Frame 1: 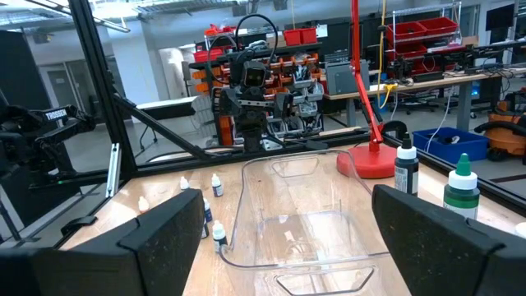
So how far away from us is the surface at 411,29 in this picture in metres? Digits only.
2.94
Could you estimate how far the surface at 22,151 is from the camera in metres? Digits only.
0.60
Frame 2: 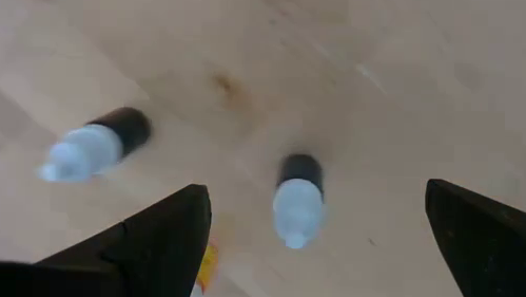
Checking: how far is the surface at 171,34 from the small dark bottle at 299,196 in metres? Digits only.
0.08
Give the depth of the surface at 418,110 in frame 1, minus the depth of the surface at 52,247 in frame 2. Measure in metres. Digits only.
3.40
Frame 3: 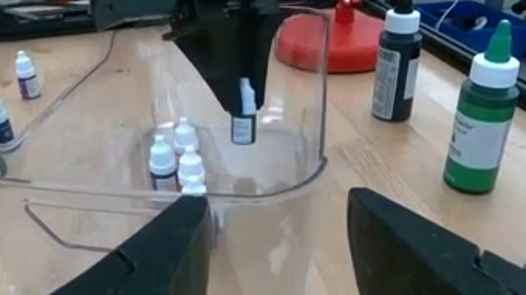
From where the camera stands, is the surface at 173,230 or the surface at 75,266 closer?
surface at 173,230
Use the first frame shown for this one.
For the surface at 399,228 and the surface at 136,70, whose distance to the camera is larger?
surface at 136,70
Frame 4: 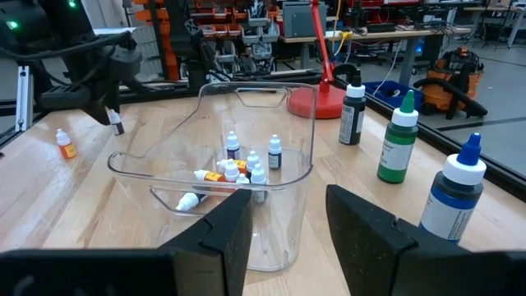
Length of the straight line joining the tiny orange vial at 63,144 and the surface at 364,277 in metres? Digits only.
0.50
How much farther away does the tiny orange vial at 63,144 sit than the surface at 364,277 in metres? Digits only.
0.35
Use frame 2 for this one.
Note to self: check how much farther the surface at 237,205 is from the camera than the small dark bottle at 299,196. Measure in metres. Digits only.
0.04
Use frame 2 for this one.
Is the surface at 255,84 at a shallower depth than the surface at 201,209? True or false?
False
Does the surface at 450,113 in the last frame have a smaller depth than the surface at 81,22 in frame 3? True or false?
False
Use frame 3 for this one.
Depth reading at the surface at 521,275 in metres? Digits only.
0.07
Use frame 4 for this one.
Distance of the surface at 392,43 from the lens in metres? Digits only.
3.26
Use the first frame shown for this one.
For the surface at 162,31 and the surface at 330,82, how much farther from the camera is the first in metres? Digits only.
1.95
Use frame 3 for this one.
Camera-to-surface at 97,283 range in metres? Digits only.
0.06
